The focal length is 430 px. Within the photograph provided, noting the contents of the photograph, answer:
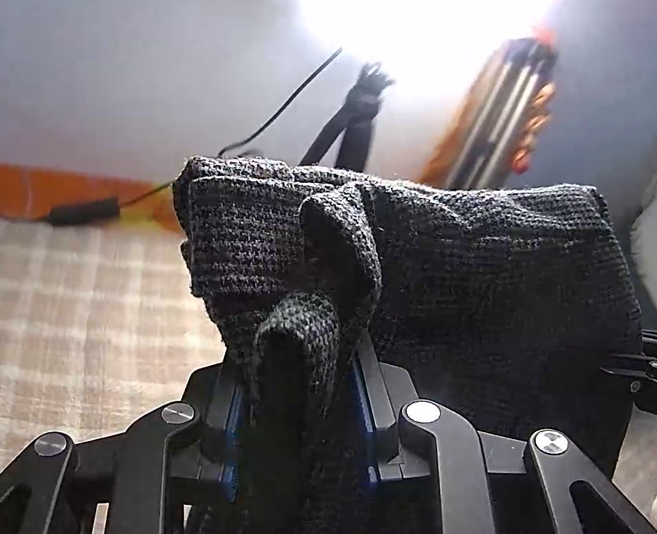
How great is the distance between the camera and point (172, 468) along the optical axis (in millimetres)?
69

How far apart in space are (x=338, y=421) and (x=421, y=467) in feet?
0.131

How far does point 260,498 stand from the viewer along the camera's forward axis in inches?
4.15

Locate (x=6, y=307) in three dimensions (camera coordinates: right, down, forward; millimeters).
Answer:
(-236, 38, 249)

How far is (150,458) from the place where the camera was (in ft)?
0.219

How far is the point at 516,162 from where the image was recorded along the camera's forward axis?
467 millimetres

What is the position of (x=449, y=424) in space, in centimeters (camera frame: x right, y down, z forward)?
(2.4, 3.1, 7.8)

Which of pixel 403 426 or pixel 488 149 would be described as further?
pixel 488 149

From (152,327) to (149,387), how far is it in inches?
2.14

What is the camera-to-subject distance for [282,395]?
0.320ft

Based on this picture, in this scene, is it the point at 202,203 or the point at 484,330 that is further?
the point at 484,330

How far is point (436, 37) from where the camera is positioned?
15.34 inches

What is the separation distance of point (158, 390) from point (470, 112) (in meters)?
0.435

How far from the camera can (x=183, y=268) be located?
0.358m

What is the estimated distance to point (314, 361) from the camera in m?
0.093

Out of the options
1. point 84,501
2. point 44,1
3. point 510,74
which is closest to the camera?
point 84,501

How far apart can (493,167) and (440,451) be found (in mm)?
451

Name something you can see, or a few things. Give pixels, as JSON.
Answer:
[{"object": "pants", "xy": [448, 289]}]
